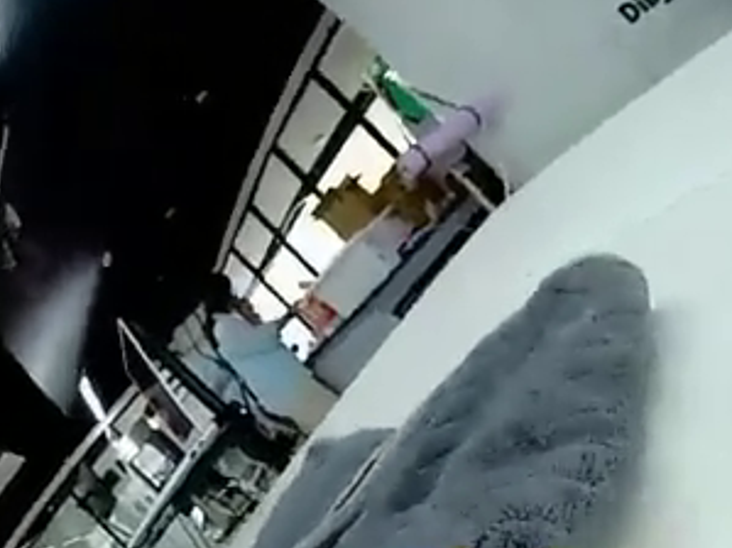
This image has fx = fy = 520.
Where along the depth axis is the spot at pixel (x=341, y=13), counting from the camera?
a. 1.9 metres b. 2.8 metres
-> b. 2.8 metres
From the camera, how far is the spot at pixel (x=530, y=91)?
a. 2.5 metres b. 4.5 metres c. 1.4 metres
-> a. 2.5 metres
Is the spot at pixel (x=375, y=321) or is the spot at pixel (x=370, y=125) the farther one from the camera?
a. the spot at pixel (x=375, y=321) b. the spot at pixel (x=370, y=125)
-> b. the spot at pixel (x=370, y=125)
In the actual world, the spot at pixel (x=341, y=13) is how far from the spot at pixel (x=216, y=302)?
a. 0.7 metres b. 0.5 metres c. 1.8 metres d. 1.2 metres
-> c. 1.8 metres
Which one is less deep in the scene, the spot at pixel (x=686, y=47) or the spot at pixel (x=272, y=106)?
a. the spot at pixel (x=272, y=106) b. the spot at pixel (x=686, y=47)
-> b. the spot at pixel (x=686, y=47)
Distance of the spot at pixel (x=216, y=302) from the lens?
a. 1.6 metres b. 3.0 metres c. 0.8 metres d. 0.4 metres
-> b. 3.0 metres
